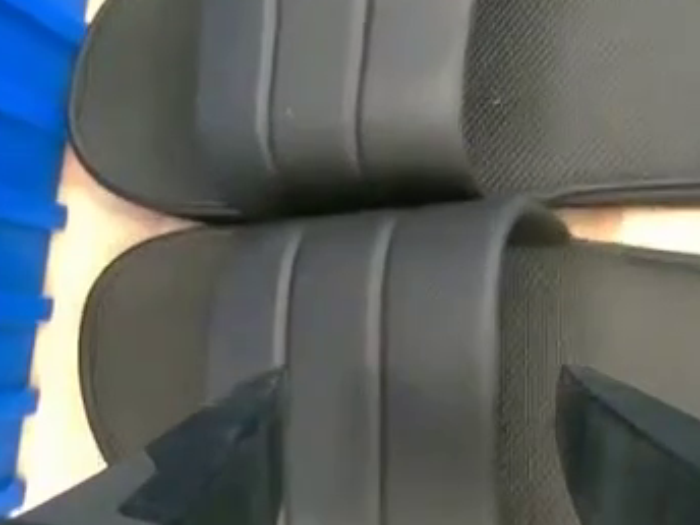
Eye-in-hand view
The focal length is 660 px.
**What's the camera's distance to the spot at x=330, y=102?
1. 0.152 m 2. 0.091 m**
1

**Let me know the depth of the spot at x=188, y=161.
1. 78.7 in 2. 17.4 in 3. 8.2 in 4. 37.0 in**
3

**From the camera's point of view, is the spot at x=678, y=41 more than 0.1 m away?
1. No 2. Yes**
2

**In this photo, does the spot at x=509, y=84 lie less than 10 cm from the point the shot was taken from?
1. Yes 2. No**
2

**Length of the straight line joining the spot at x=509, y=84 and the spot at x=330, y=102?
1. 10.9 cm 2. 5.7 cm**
2

